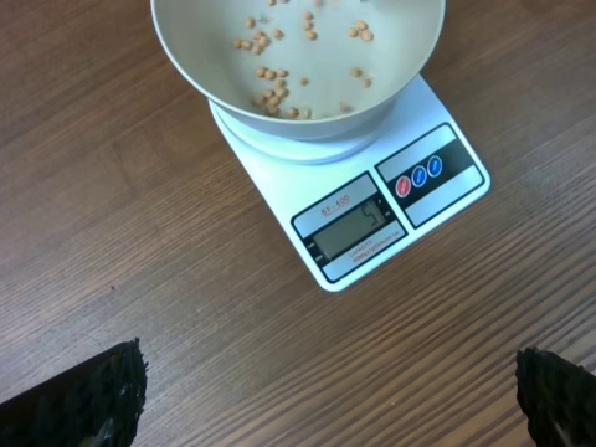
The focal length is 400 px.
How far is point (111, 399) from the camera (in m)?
0.082
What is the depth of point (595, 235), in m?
0.318
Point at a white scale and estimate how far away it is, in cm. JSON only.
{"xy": [358, 198], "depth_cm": 29.2}
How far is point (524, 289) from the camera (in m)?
0.308
